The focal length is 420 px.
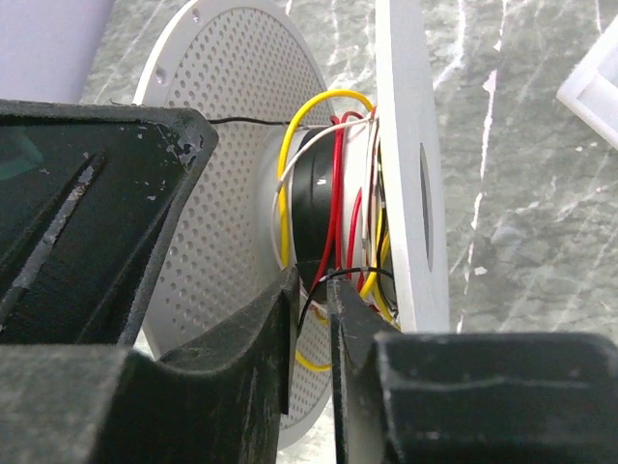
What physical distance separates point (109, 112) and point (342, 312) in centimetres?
7.2

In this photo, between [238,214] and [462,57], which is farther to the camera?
[462,57]

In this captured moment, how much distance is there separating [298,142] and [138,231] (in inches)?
3.03

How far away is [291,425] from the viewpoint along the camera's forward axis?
163mm

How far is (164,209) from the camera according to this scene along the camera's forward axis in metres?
0.11

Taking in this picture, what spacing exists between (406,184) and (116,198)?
67 millimetres

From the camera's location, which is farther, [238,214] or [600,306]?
[600,306]

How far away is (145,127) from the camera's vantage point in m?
0.11

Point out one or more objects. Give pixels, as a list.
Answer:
- black cable [360,270]
- cables [336,184]

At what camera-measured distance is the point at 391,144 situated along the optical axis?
9.0 cm

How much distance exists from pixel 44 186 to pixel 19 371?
64 mm

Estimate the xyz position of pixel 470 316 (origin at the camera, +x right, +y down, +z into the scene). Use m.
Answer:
(0.124, 0.064, 0.313)

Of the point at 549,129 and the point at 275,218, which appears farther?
the point at 549,129

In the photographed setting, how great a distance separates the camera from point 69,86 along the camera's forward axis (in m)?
0.57

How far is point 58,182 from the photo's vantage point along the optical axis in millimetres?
89

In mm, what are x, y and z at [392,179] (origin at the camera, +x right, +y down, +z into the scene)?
(18, -12, 91)

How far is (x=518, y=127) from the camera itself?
0.34 meters

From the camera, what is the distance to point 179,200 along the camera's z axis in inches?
4.39
